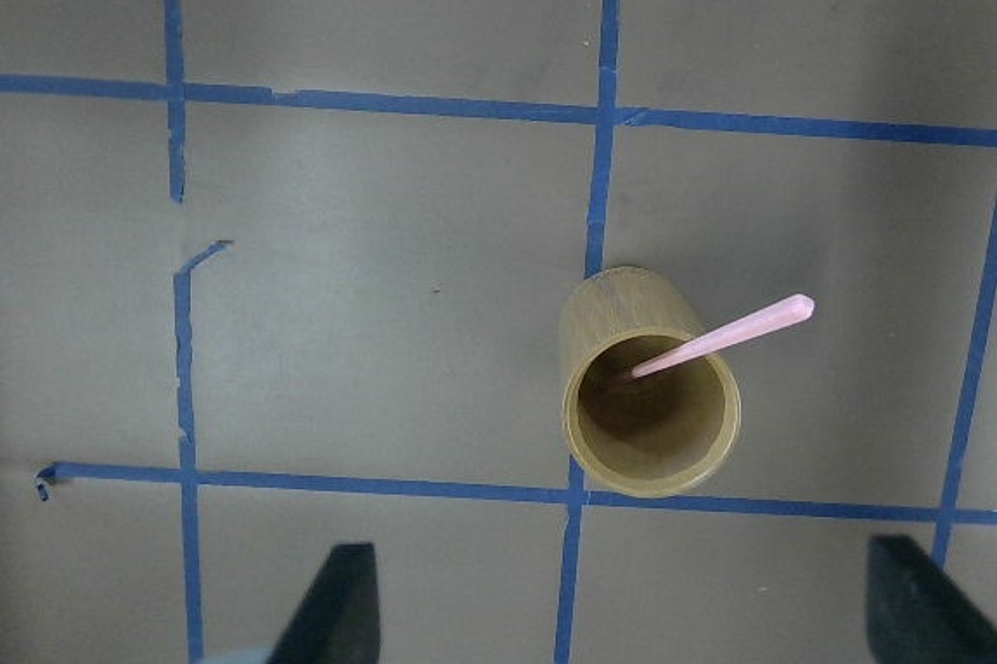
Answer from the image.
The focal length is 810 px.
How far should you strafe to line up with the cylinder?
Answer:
Right: 3.9 cm.
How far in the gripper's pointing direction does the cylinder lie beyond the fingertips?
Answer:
26.0 cm.
